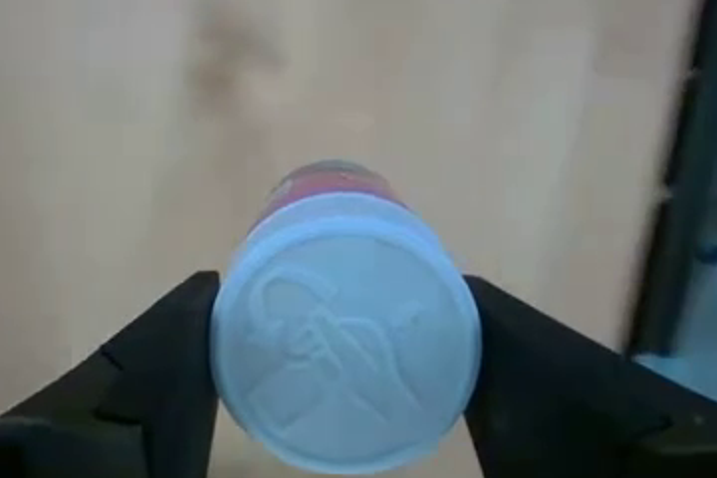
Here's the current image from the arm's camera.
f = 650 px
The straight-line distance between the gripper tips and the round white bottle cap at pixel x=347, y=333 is 2 cm.
